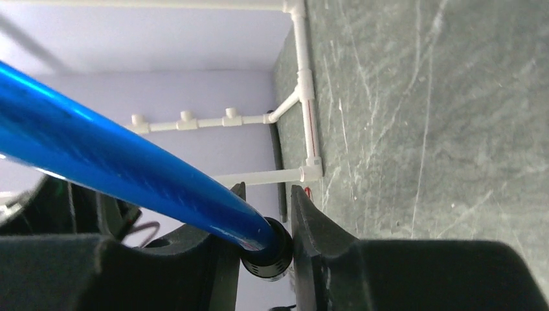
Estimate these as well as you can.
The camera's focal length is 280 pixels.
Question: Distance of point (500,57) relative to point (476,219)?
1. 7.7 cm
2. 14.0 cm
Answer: 2

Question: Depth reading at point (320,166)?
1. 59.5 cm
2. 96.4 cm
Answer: 1

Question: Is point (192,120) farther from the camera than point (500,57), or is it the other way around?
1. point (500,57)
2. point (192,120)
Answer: 2

